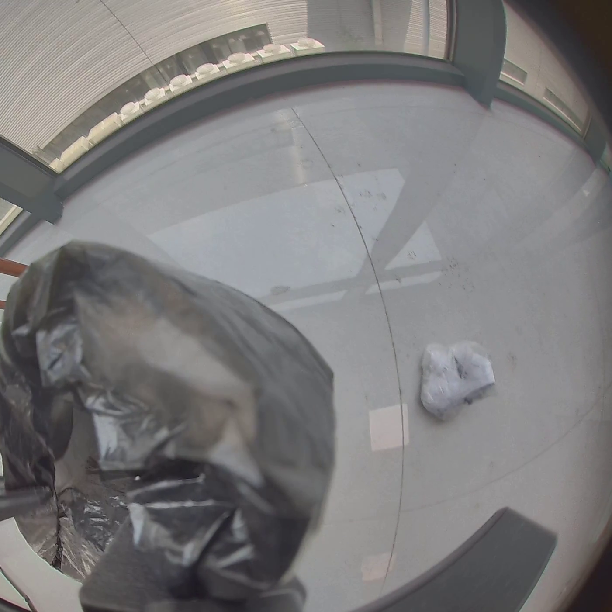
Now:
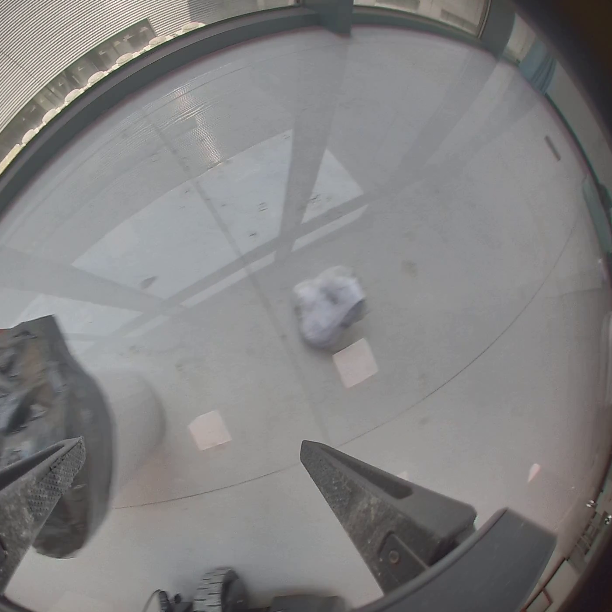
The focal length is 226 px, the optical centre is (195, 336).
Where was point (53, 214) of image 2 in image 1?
[176, 184]
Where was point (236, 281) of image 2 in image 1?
[373, 322]
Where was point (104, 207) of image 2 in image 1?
[242, 195]
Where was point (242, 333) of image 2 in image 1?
[365, 376]
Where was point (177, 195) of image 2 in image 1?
[329, 211]
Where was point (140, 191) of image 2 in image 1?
[287, 193]
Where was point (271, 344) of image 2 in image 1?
[388, 395]
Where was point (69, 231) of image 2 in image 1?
[193, 207]
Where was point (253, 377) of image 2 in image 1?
[361, 424]
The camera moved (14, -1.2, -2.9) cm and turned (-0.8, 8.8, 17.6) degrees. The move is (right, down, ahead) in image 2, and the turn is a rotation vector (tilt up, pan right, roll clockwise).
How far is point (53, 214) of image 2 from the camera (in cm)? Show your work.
Same point in image 1: (176, 184)
Lens distortion: too large to triangulate
Depth ≈ 47.8 cm
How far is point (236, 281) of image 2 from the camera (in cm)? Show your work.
Same point in image 1: (373, 322)
Lens distortion: too large to triangulate
Depth ≈ 36.0 cm
